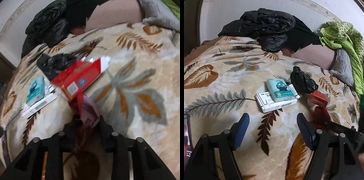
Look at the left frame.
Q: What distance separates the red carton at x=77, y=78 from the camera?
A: roughly 104 mm
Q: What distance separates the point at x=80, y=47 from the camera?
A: roughly 268 mm
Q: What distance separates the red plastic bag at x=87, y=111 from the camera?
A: roughly 101 mm
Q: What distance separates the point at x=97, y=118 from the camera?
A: roughly 101 mm
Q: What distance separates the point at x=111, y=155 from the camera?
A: roughly 84 mm
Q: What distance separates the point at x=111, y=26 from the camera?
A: roughly 363 mm
